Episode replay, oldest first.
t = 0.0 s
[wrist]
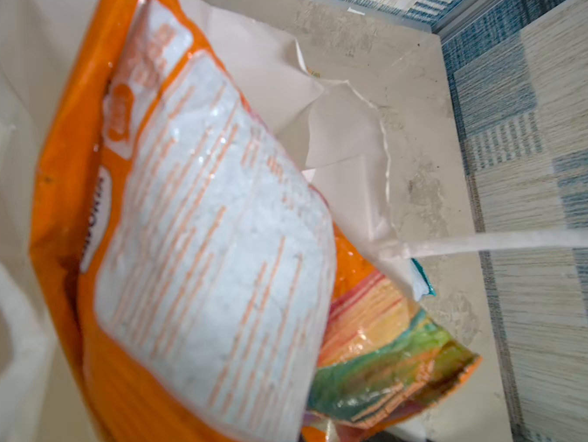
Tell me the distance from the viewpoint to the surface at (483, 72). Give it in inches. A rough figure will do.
about 25 inches
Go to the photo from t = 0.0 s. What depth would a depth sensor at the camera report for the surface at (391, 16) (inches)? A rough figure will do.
about 24 inches
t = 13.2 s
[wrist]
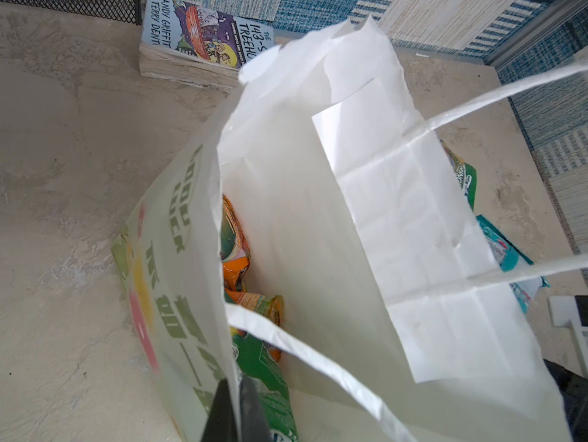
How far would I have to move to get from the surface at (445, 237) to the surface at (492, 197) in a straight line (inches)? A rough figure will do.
about 21 inches
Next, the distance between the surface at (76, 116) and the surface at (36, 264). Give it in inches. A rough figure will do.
about 7 inches
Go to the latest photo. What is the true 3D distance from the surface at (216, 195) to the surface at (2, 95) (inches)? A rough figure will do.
about 16 inches
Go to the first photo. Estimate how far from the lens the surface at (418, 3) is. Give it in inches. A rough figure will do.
about 24 inches
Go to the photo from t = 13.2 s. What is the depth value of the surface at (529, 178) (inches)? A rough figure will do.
about 27 inches
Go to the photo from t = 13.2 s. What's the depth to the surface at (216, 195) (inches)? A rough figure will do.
about 4 inches
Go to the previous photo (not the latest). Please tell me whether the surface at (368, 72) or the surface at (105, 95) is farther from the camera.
the surface at (368, 72)
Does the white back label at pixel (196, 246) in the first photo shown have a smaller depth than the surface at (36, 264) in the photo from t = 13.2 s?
yes
